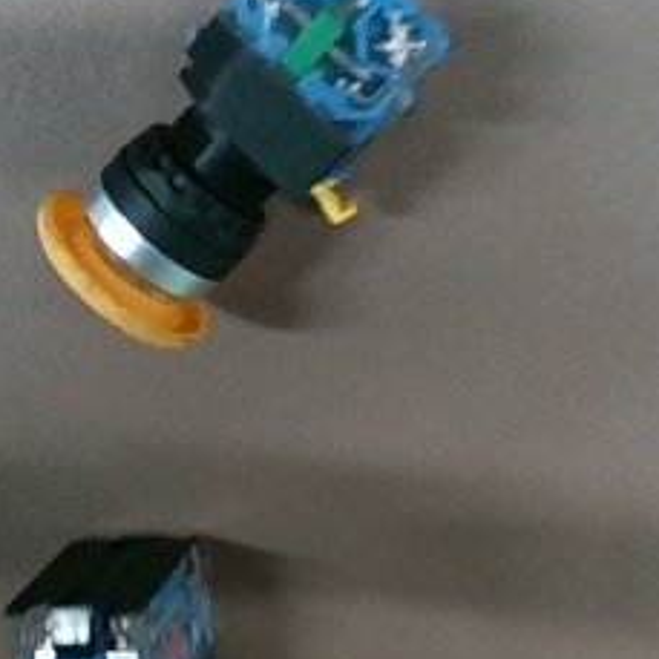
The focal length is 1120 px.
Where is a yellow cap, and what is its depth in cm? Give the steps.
Position in the image: (168, 320)
Edges: (40, 211), (191, 345)
Size in pixels = √((191 - 40)² + (345 - 211)²) = 202 px
True size ≈ 3.6 cm
Distance from the camera = focal length · true size / size in pixels = 1120 · 3.6 / 202 = 20.0 cm
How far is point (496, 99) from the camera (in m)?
0.20
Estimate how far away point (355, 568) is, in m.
0.23
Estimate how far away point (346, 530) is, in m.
0.23
